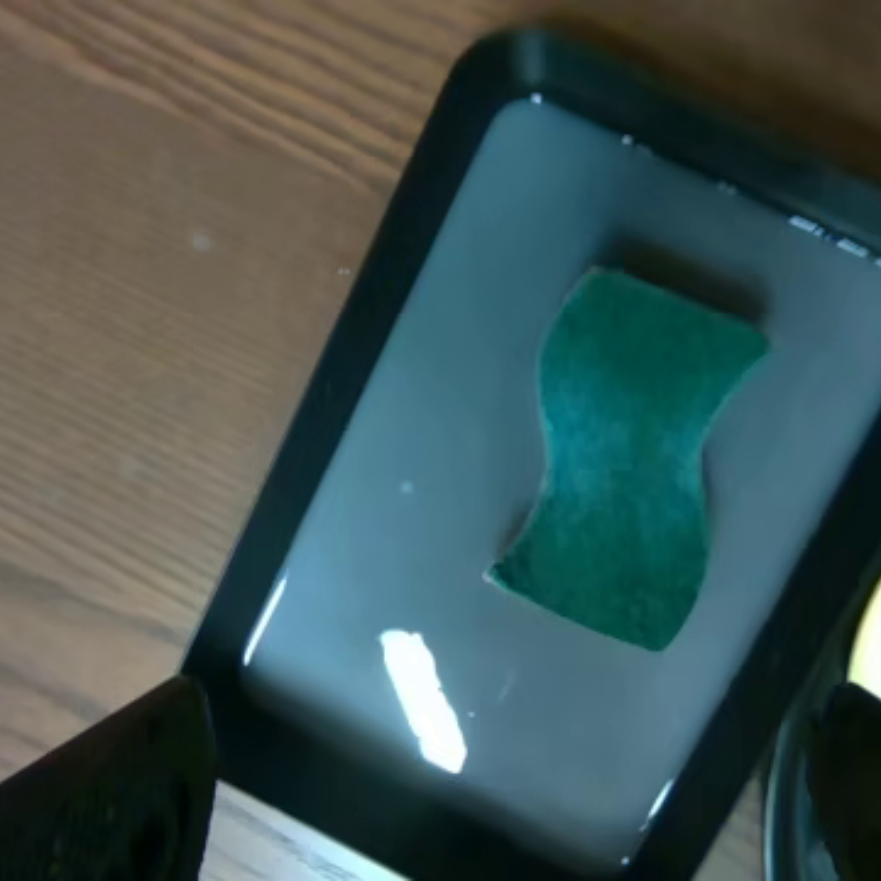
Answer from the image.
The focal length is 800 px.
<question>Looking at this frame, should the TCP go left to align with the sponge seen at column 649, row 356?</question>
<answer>no</answer>
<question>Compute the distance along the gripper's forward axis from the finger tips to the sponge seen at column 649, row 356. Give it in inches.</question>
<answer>roughly 6.7 inches</answer>
